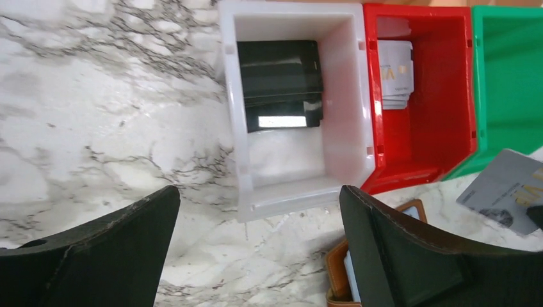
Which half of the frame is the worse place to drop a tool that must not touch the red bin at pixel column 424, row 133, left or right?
right
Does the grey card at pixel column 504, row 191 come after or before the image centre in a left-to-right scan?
after
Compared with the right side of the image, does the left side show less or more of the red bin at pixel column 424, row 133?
less
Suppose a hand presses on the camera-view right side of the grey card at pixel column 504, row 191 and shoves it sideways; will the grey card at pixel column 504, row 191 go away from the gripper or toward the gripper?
toward the gripper
